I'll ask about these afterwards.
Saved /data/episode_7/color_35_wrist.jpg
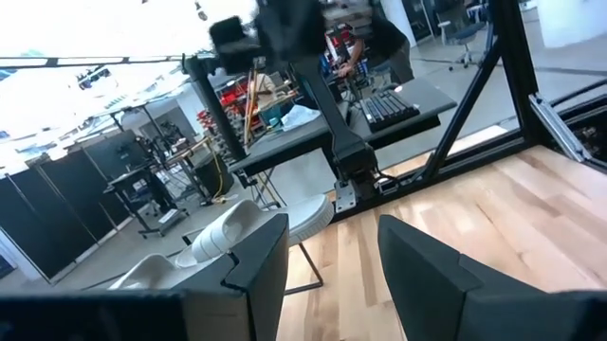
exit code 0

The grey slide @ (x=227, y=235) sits 42.5 cm from the camera.
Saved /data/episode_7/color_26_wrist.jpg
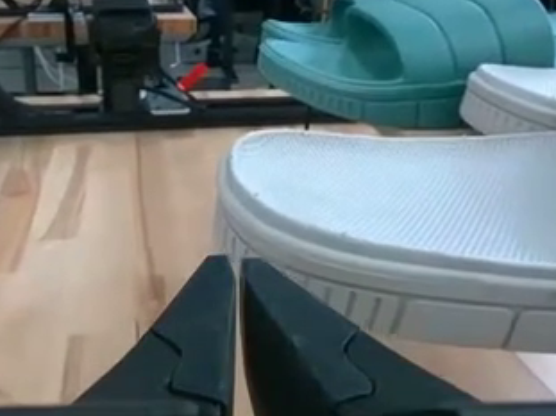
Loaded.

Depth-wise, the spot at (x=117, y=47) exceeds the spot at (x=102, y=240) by 19.8 cm.
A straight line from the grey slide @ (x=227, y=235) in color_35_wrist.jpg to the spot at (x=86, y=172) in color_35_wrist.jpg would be 486.6 cm long.
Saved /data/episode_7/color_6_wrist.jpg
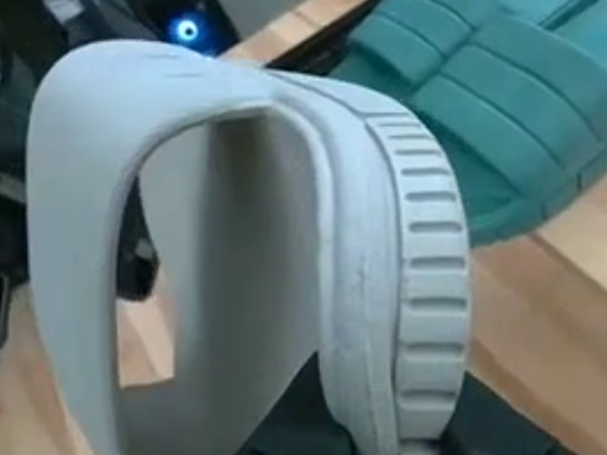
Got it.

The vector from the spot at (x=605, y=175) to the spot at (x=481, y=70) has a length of 8.7 cm.
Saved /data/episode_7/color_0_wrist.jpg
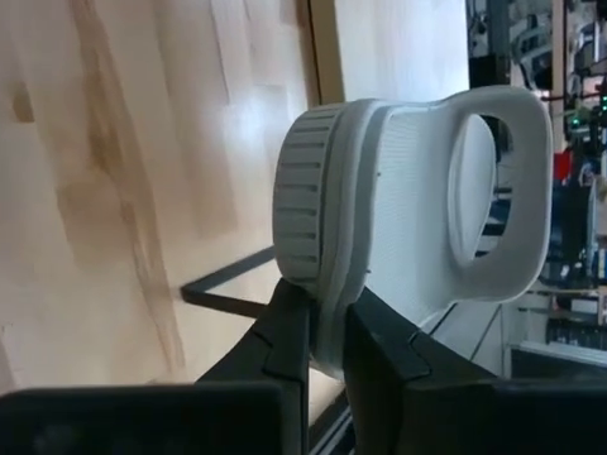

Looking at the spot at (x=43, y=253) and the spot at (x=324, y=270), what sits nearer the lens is the spot at (x=324, y=270).
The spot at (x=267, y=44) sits 35.2 cm from the camera.
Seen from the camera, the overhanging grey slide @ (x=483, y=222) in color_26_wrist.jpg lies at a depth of 15.7 cm.
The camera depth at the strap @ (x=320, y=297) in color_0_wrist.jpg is 9.3 cm.
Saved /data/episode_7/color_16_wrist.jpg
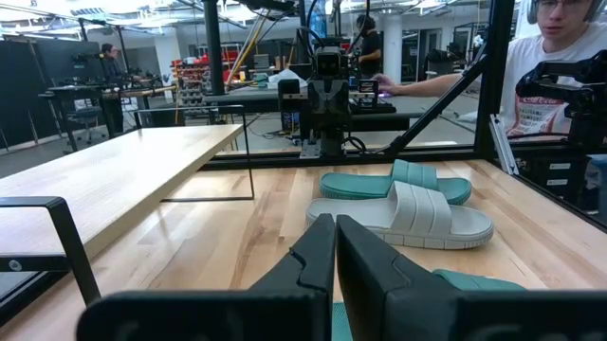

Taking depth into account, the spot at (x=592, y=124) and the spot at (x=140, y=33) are 484.9 cm apart.
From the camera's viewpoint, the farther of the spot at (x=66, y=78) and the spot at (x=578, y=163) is the spot at (x=66, y=78).
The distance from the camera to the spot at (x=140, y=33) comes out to 413.7 cm.
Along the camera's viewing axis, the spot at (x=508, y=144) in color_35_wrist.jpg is 64.2 cm out.
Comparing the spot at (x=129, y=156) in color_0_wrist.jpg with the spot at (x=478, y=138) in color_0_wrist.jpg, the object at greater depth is the spot at (x=129, y=156) in color_0_wrist.jpg.
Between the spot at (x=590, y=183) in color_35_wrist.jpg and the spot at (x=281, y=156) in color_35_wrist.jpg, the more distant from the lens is the spot at (x=281, y=156) in color_35_wrist.jpg.
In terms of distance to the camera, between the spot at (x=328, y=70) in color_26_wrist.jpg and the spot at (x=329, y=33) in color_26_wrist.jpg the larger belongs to the spot at (x=329, y=33) in color_26_wrist.jpg.
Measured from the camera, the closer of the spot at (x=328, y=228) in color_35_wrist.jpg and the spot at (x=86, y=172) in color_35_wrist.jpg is the spot at (x=328, y=228) in color_35_wrist.jpg.
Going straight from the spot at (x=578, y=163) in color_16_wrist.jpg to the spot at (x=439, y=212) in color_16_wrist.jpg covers 57.9 cm.
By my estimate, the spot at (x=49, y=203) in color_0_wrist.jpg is 21.4 cm from the camera.
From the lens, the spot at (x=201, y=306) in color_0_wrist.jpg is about 30.0 cm away.
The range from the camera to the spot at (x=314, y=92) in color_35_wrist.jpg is 67.1 cm.
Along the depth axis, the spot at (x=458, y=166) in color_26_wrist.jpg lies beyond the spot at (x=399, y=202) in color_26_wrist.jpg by 2.8 cm.
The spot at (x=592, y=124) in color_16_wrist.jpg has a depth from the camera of 69.7 cm.
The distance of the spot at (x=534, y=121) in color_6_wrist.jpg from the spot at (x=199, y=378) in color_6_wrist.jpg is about 25.6 cm.
